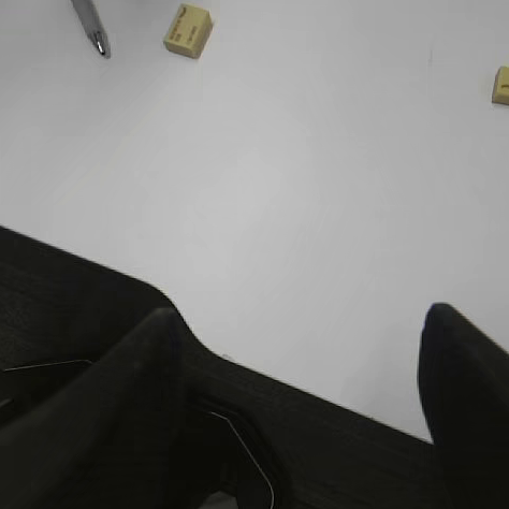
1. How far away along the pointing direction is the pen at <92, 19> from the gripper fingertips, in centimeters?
29.9 cm.
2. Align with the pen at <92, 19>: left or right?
Left.
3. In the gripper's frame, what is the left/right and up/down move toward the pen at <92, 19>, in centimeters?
13.9 cm to the left / 5.8 cm up.
